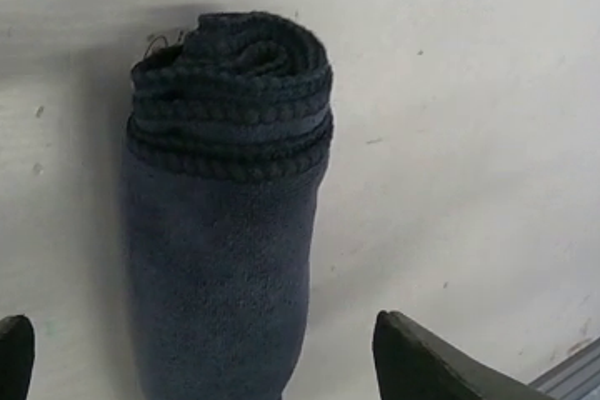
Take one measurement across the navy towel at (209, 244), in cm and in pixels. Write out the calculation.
Real size ≈ 5.6 cm
Edge pixels: (127, 237), (309, 254)
Size in the image = √((309 - 127)² + (254 - 237)²) = 183 px
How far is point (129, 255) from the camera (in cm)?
20.3
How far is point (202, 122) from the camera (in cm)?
16.9
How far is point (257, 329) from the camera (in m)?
0.203
